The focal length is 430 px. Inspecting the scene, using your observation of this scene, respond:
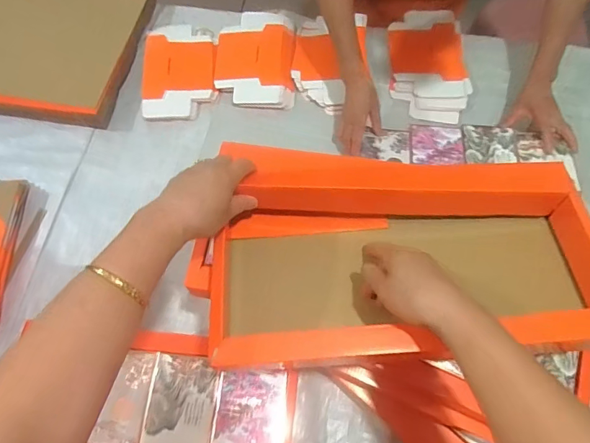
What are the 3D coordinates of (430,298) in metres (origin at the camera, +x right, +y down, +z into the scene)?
(0.118, 0.067, 0.382)

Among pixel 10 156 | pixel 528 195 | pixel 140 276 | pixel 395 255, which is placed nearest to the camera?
pixel 140 276

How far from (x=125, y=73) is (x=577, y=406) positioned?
0.917m

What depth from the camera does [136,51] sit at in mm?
897

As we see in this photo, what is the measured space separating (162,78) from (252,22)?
0.232 metres

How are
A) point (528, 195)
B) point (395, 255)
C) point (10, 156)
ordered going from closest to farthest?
point (395, 255) < point (528, 195) < point (10, 156)

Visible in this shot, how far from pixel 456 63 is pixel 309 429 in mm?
764

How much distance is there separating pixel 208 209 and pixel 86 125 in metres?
0.580

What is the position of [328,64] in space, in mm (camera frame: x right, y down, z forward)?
(69, -323, 884)

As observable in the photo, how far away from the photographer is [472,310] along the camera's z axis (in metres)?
0.359

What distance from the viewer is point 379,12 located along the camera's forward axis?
102.0 cm

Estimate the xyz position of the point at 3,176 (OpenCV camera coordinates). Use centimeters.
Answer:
(-55.3, -8.6, 79.9)

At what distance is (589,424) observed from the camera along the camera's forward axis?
0.298 metres

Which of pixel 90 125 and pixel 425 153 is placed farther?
pixel 90 125

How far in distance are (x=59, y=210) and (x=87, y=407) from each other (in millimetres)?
560

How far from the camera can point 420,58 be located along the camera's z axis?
3.005 feet

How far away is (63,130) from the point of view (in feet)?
2.849

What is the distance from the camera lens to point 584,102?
0.896 metres

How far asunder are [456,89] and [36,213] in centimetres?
84.3

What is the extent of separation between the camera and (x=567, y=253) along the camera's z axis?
50.4 cm

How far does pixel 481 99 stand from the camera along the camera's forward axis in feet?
2.894

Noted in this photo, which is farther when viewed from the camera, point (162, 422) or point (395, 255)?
point (162, 422)

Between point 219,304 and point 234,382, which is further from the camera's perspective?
point 234,382
